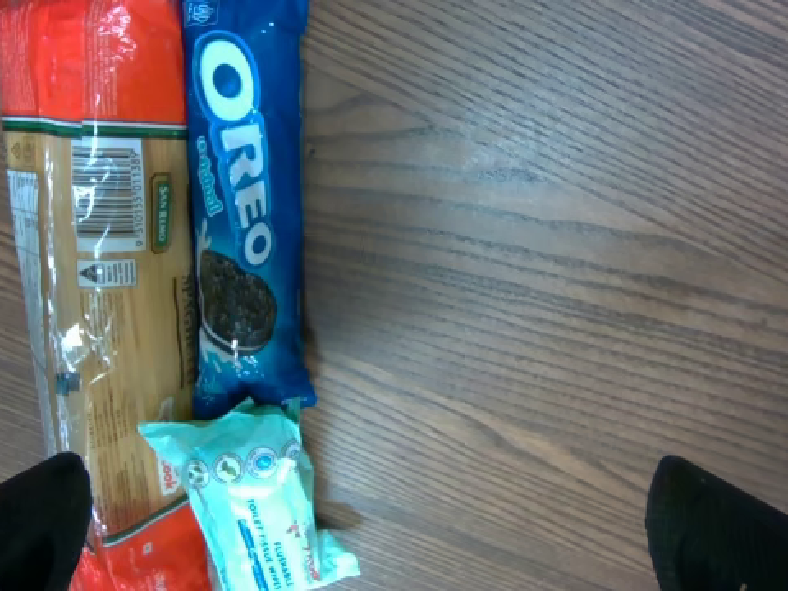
Going by the picture, should the orange cracker pack be shifted left or right to make it more off-centre? -> left
Shifting the orange cracker pack which way, left or right in the camera view, would widen the horizontal gap between it and the blue Oreo packet near <245, 33>? -> left
Would it be wrong to say the blue Oreo packet near <245, 33> is in the right half of the picture? -> yes
